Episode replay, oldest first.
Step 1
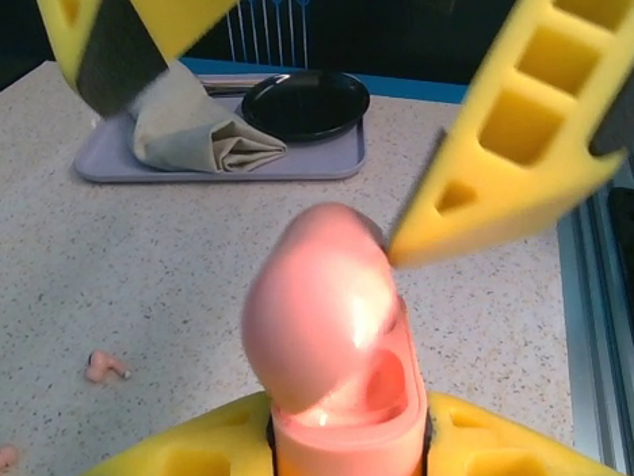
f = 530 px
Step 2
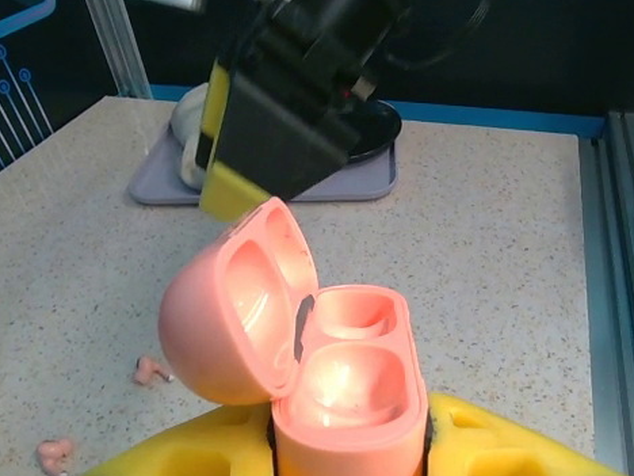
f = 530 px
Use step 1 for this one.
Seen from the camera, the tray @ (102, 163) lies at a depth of 57.5 centimeters.
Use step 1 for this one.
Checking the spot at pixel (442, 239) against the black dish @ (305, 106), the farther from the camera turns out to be the black dish @ (305, 106).
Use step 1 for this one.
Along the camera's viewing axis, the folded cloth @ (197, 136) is 52.0 centimeters out.
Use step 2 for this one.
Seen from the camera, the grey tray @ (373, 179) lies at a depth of 59.2 centimeters.
